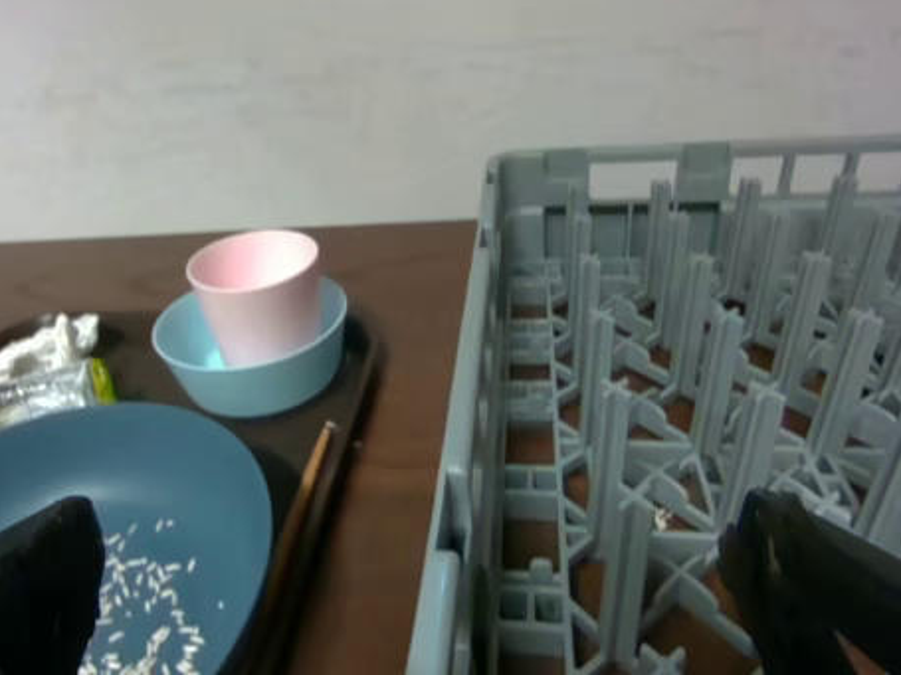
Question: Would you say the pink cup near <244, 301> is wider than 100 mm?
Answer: No

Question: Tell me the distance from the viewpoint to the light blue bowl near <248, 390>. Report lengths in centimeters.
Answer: 36.1

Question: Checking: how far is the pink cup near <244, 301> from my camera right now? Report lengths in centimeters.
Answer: 34.2

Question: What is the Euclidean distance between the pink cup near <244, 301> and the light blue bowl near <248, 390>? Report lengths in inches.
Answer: 2.1

